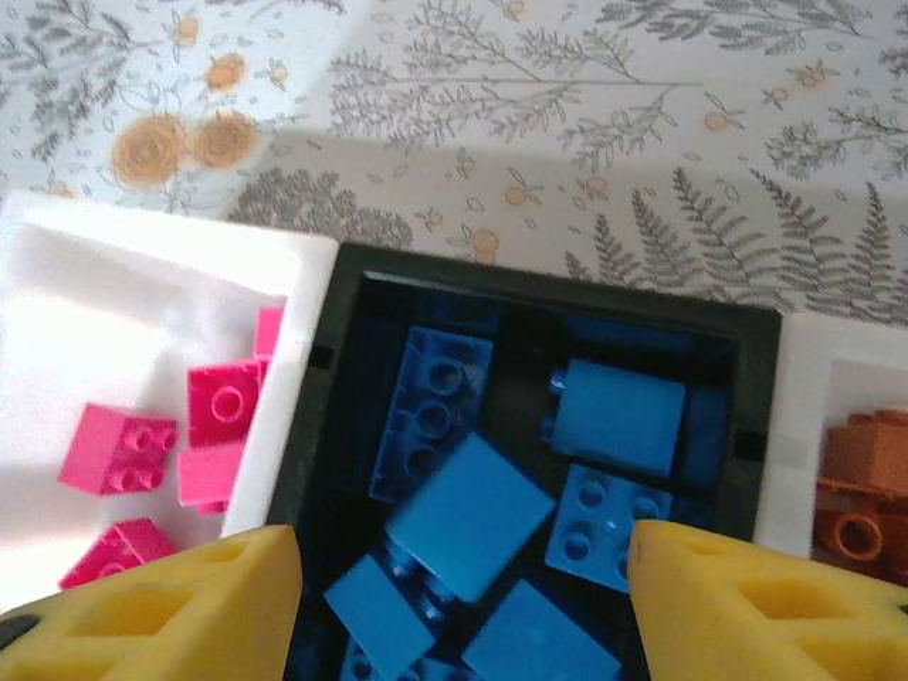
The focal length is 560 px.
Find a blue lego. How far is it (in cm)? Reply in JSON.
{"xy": [619, 417], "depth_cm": 17.9}
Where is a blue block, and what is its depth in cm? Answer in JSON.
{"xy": [477, 510], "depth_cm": 16.2}
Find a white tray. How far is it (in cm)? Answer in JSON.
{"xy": [121, 298], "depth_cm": 22.4}
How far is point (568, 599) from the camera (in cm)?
18.2
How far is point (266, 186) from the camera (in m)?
0.260
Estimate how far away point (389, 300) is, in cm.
16.5
